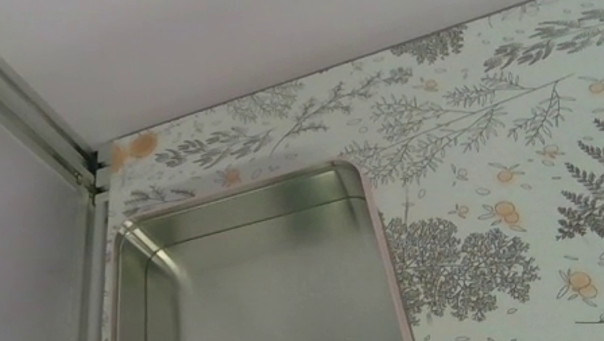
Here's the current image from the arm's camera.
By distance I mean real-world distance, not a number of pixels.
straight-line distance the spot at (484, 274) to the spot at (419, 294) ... 1.6 inches.
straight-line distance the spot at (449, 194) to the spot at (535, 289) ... 3.1 inches.
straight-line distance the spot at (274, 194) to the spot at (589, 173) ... 7.8 inches.
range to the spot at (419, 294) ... 15.1 inches.
